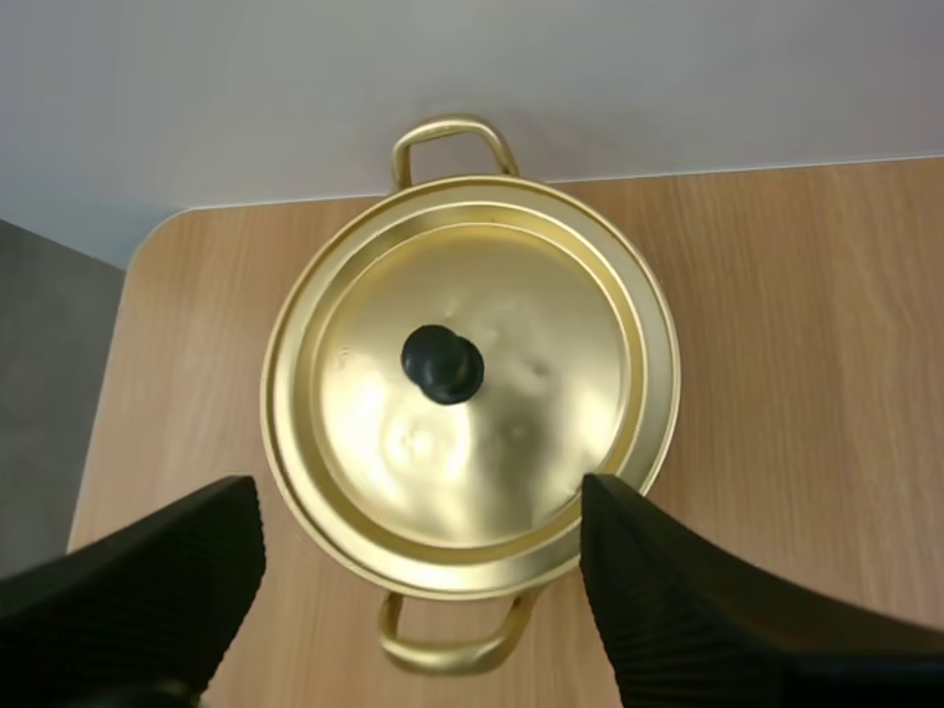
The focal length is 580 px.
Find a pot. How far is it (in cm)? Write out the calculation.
Pixel: (474, 350)
Endpoints: (329, 553), (602, 218)
Size in pixels = √((602 - 329)² + (553 - 218)²) = 432 px
True size ≈ 17.0 cm
Depth = focal length · true size / size in pixels = 580 · 17.0 / 432 = 22.8 cm
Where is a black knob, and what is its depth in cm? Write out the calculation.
Pixel: (440, 360)
Endpoints: (413, 333), (472, 393)
Size in pixels = √((472 - 413)² + (393 - 333)²) = 84 px
True size ≈ 3.2 cm
Depth = focal length · true size / size in pixels = 580 · 3.2 / 84 = 22.1 cm
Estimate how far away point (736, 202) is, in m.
0.294
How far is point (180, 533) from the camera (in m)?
0.089
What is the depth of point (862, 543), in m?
0.245
